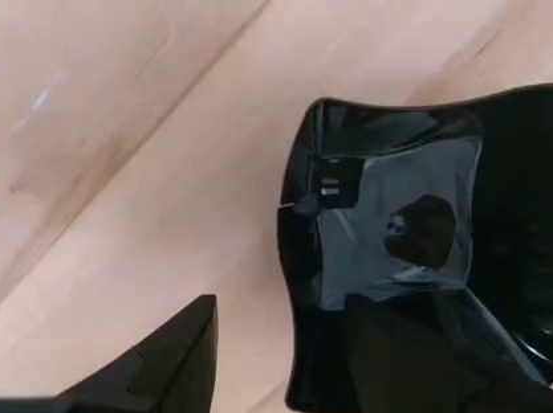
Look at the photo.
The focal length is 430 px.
(1) From the wrist camera view, how far is the glossy black teardrop plate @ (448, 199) from the fingertips?
Solution: That's about 4.9 centimeters.
